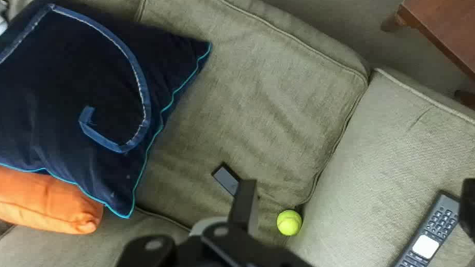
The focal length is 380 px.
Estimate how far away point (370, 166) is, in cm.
53.5
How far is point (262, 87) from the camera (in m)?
0.587
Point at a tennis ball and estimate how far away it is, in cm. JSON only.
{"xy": [289, 222], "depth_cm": 61.0}
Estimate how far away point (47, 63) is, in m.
0.499
